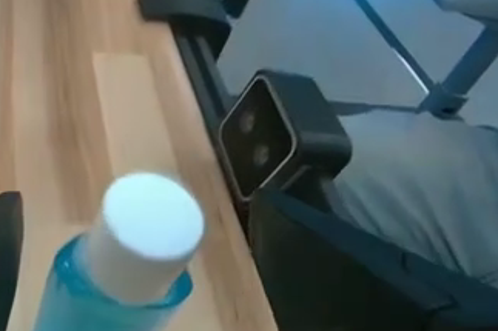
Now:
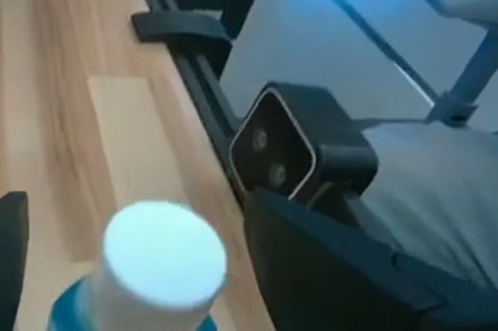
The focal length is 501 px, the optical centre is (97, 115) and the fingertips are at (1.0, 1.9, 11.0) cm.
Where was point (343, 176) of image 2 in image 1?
[319, 160]
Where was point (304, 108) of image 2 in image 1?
[290, 96]
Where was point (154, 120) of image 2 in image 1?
[153, 98]
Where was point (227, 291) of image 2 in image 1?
[205, 252]
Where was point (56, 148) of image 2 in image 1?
[59, 118]
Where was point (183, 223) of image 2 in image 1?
[171, 194]
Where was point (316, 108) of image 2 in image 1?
[302, 97]
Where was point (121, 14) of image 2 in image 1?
out of view
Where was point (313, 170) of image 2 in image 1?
[293, 153]
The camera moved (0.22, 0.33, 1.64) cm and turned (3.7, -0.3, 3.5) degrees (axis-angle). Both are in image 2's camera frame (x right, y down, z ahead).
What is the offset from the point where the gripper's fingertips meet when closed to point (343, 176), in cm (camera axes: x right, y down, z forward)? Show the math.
In image 1: (319, 160)
Lens distortion: small
Without the rotation = (319, 160) rotated by (-3.7, 0.3, -3.5) degrees = (327, 179)
Shift in x = 327 − 343 = -16 px
Pixels from centre = 327 − 97 = 230 px
Depth = (focal length × move right − pixels from centre × move ahead) ÷ shift = (501 × 0.22 − 230 × 1.64) ÷ (-16) = (110.22 − 377.2) ÷ (-16) = -266.98 ÷ (-16) = 16.7 cm
Right of the camera = (x − centre x) × depth ÷ focal length = (343 − 97) × 16.7 ÷ 501 = 8.2 cm
Down from the camera = (y − centre y) × depth ÷ focal length = (176 − 115) × 16.7 ÷ 501 = 2.0 cm
Offset = (right, down, depth) − fingertips = (8.2, 2.0, 16.7) − (1.0, 1.9, 11.0) = (7.2, 0.1, 5.7) cm
Between the fingers? no
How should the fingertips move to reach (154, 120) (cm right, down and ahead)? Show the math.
In image 1: (153, 98)
Lens distortion: small
Without the rotation = (153, 98) rotated by (-3.7, 0.3, -3.5) degrees = (155, 127)
Shift in y = 127 − 120 = 7 px, too small to triangulate
Estimated depth ≈ 25.4 cm
Right of the camera = (x − centre x) × depth ÷ focal length = (154 − 97) × 25.4 ÷ 501 = 2.9 cm
Down from the camera = (y − centre y) × depth ÷ focal length = (120 − 115) × 25.4 ÷ 501 = 0.3 cm
Offset = (right, down, depth) − fingertips = (2.9, 0.3, 25.4) − (1.0, 1.9, 11.0) = (1.9, -1.6, 14.4) cm
Between the fingers? no
